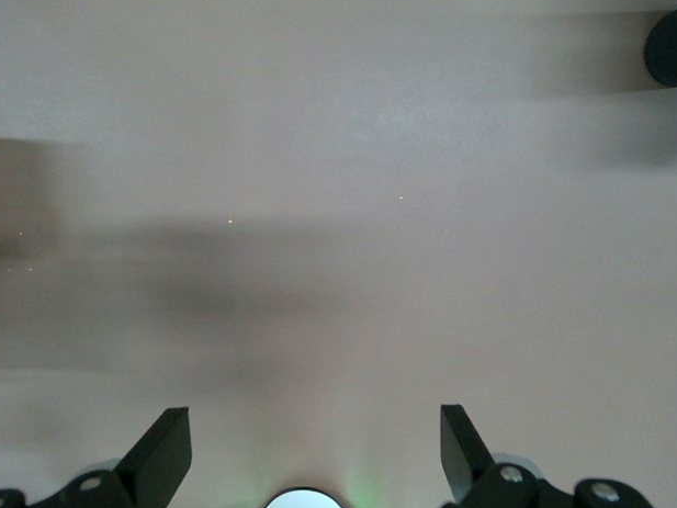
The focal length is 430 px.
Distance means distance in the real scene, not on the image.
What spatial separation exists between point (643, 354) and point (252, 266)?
608 mm

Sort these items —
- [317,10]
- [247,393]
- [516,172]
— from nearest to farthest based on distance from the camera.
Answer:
[317,10] < [516,172] < [247,393]

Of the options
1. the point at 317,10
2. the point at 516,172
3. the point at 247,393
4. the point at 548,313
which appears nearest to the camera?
the point at 317,10

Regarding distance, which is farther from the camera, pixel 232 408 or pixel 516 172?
pixel 232 408

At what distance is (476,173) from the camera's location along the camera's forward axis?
1.927ft

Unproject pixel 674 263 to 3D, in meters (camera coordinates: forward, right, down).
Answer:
(0.605, 0.488, 0.014)

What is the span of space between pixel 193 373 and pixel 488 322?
46.2 centimetres

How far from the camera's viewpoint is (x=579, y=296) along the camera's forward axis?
0.620 m

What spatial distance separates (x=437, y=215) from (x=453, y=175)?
60mm

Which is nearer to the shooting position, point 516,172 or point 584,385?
point 516,172

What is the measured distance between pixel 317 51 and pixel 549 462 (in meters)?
0.724

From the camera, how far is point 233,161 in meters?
0.593

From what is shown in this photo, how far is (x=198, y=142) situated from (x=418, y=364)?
459mm

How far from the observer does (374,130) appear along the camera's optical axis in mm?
579

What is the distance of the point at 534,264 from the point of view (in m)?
0.612

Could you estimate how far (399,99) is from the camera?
22.41 inches

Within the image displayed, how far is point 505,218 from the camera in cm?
59.9

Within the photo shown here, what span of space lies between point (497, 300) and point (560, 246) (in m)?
0.117

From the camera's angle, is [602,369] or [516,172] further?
[602,369]

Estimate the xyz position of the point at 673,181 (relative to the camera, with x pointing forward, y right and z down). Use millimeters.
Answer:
(580, 466, -101)

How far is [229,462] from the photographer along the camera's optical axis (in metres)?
0.698

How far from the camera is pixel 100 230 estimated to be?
2.034ft

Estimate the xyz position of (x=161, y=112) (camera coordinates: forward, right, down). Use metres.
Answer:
(0.582, -0.241, -0.194)
